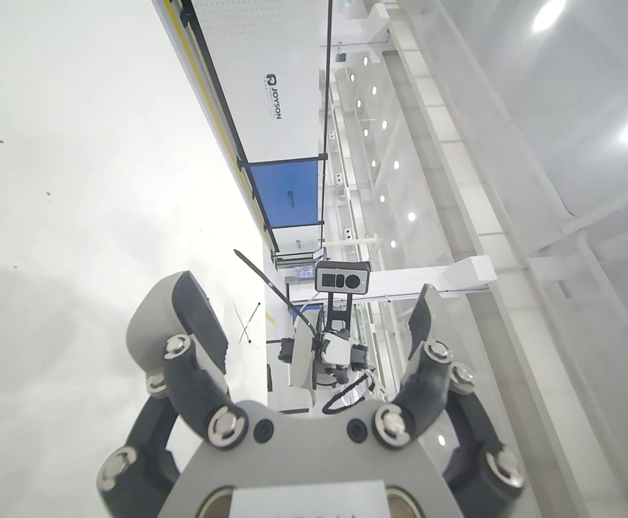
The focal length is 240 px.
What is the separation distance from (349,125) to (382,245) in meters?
3.216

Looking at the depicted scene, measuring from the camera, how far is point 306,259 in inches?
163.03

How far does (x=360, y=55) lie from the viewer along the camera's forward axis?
5.233 m

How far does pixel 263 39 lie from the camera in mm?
1579

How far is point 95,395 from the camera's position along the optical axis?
0.513 ft

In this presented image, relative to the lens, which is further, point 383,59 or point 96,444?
point 383,59

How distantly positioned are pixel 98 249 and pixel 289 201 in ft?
9.808

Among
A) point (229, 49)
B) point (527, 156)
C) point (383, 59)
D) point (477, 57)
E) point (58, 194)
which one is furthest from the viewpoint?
point (383, 59)

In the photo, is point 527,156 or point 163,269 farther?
point 527,156

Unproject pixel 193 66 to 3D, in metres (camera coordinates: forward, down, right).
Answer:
(1.584, -1.512, -0.861)

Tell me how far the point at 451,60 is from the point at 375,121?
68.61 inches

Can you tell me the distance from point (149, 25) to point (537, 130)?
4051 mm

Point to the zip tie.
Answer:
(268, 281)

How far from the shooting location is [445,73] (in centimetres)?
376.5

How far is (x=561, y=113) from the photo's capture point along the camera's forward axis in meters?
2.344

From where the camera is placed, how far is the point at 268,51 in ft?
5.385

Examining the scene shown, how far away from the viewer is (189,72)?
1532 mm

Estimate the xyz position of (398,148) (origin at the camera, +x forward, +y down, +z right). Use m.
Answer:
(4.740, -2.704, 1.873)
